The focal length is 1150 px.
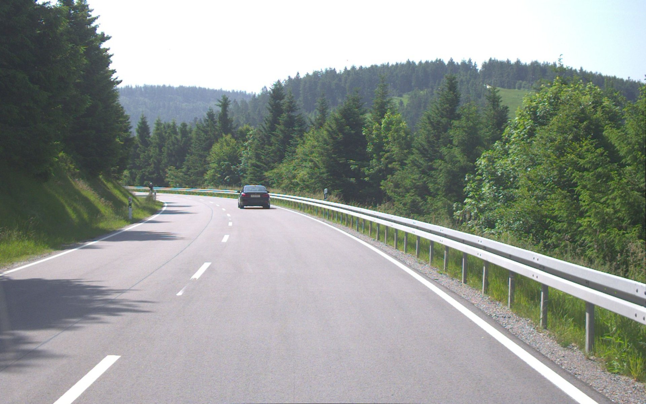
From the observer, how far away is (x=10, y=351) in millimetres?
10655

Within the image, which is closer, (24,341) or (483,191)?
(24,341)

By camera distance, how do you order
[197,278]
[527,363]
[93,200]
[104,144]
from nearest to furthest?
[527,363] < [197,278] < [93,200] < [104,144]

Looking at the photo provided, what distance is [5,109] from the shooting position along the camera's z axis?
3737 cm

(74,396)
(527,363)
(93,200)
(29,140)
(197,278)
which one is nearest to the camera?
(74,396)

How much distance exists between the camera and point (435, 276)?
19.2 m

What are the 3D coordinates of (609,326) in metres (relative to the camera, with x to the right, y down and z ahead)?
(2.86, 1.26, 11.40)

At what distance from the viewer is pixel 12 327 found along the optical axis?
41.1 feet

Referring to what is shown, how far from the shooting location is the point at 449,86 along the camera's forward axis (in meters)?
74.3

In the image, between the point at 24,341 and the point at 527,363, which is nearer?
the point at 527,363

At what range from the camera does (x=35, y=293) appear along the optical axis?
1672cm

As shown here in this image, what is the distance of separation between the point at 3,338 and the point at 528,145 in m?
33.3

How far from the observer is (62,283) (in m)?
18.2

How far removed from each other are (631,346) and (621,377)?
0.88ft

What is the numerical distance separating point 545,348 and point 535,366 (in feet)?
4.71

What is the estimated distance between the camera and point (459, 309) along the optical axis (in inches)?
562

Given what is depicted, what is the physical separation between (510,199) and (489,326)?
112 ft

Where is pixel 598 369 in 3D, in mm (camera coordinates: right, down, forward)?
(2438, 1497, 10111)

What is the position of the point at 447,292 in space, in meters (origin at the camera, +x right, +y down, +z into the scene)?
(1.80, 1.33, 16.35)

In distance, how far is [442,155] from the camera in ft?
219

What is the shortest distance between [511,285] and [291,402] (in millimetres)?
8294

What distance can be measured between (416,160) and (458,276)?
5901 cm
